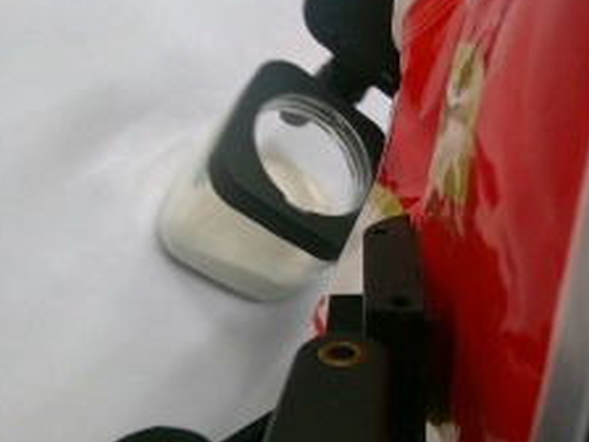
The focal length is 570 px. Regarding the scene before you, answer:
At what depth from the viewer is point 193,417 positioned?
10.14 inches

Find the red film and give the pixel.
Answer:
(498, 140)

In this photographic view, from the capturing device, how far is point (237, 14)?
0.366 metres

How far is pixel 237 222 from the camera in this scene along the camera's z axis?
0.787 feet

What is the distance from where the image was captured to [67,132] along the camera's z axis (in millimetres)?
283

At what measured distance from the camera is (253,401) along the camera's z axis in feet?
0.900

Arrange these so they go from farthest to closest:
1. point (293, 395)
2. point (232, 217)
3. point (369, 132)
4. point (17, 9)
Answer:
point (17, 9) → point (369, 132) → point (232, 217) → point (293, 395)

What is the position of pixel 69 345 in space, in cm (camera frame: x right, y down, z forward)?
(-9.1, 5.2, 24.6)

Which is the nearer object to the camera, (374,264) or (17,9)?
(374,264)

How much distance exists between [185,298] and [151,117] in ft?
0.317

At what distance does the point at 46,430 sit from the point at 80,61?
0.174 m

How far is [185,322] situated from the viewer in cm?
27.3

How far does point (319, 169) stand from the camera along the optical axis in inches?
13.83

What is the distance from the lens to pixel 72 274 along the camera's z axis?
258mm

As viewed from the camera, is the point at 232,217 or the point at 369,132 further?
the point at 369,132

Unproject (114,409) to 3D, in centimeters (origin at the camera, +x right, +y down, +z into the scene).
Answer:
(-7.4, 7.9, 24.4)

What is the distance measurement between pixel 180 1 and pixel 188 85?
56mm

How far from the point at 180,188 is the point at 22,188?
0.213 feet

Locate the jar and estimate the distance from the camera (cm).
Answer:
[274,190], 22.4 cm
